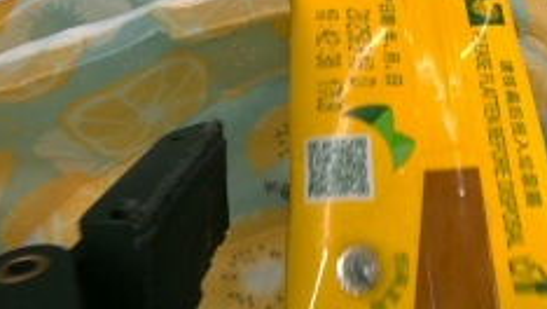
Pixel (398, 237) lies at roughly 69 mm from the camera.
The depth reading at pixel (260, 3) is 137 mm.
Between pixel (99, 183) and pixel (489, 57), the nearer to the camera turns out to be pixel (489, 57).
